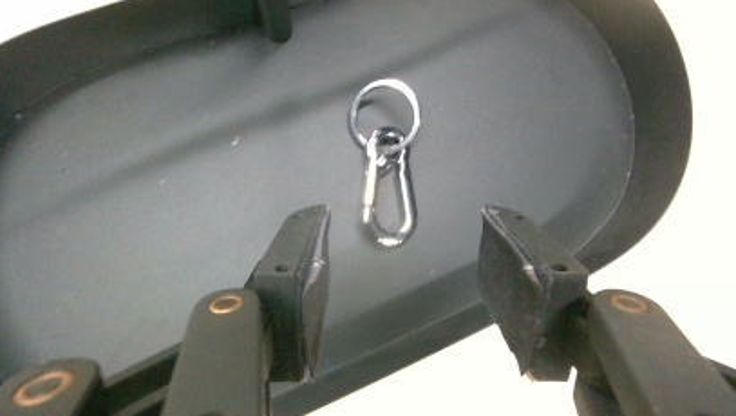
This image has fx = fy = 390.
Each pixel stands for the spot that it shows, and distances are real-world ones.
The spot at pixel (199, 35) and the spot at pixel (717, 192) are 25.0cm apart.
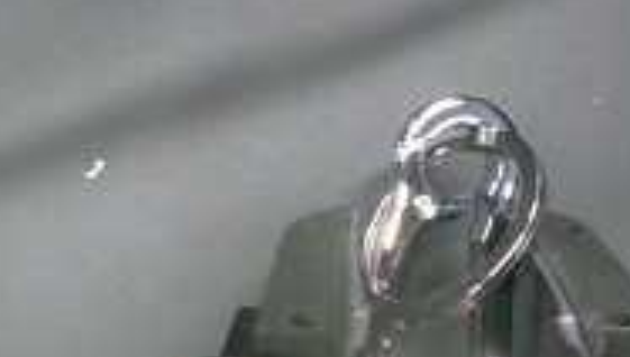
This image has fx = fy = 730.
The spot at pixel (621, 308) and the spot at pixel (338, 284) are 3.2cm apart.
